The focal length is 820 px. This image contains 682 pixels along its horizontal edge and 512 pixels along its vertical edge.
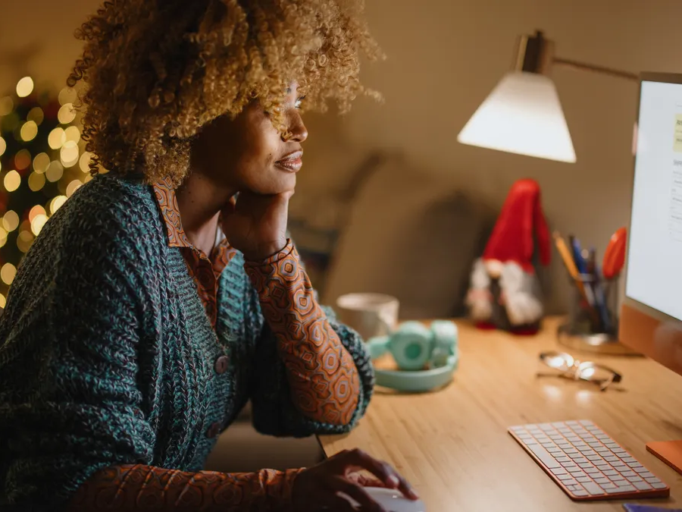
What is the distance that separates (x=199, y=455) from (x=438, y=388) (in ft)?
1.46

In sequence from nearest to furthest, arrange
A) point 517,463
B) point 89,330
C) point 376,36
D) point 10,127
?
point 89,330 → point 517,463 → point 376,36 → point 10,127

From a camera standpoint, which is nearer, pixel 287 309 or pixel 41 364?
pixel 41 364

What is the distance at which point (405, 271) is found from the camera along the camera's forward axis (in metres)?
2.07

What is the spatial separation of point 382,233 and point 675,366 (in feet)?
3.01

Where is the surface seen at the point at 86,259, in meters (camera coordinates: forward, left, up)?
(0.99, 0.31, 0.00)

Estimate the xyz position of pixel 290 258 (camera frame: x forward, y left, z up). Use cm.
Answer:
(126, 8, 0)

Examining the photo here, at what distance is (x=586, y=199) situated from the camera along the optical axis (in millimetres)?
2049

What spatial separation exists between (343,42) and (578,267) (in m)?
0.74

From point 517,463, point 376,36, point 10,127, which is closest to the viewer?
point 517,463

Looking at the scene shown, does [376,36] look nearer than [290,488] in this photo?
No

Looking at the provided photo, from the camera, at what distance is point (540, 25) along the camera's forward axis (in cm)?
198

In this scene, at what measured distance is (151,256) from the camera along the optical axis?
1.06m

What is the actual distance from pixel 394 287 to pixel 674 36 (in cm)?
90

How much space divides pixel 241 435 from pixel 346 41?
866 mm

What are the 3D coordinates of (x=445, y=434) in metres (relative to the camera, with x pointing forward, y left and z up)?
(1.28, -0.16, -0.28)

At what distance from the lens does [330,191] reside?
199 centimetres

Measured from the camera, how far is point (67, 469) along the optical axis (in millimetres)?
937

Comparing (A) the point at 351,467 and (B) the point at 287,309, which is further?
(B) the point at 287,309

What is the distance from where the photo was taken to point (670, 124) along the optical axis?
4.01 feet

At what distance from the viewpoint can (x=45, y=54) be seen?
237cm

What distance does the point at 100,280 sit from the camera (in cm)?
98

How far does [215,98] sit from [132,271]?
251 mm
